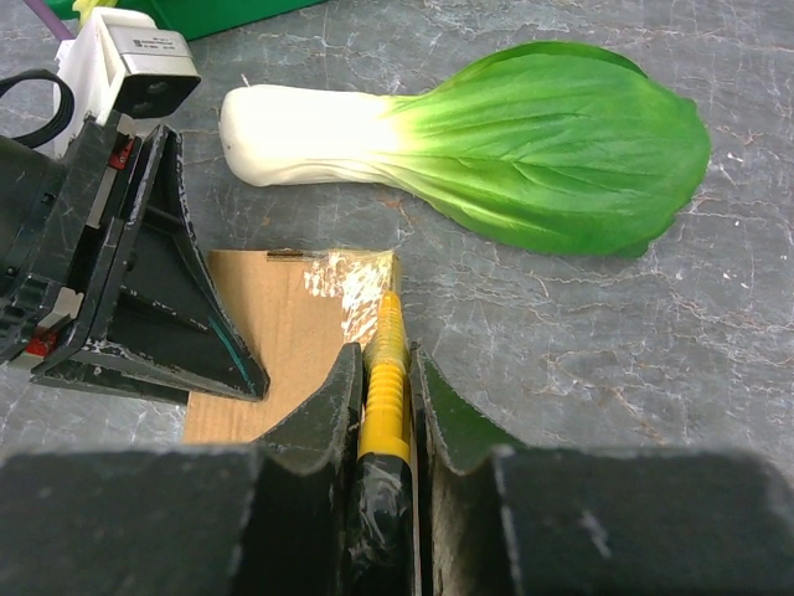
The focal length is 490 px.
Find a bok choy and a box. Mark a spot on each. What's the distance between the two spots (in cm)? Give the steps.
Bok choy: pixel (550, 148), depth ≈ 21.8 cm
Box: pixel (299, 304), depth ≈ 22.5 cm
Offset in the image plane ≈ 13.4 cm
Depth offset = 22.5 − 21.8 = 0.7 cm
Distance = √(offset in the image plane² + depth offset²) = √(13.4² + 0.7²) = 13.4 cm
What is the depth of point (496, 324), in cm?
26.8
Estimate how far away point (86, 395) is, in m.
0.273
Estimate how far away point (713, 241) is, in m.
0.272
